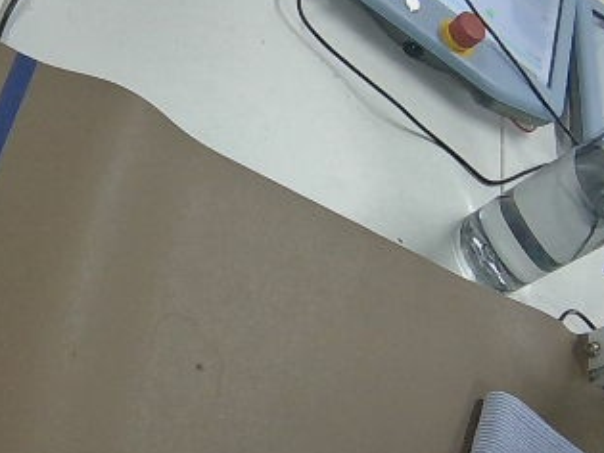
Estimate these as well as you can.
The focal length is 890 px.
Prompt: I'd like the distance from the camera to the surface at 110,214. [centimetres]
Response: Around 40.4 cm.

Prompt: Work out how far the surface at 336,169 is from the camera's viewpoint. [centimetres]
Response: Around 65.7 cm.

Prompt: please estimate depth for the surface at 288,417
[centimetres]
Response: Around 41.6 cm.

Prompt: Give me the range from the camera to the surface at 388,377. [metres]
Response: Around 0.463 m.

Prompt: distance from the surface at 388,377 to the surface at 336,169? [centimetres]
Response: Around 22.8 cm.

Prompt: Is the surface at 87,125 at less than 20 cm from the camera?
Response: No.

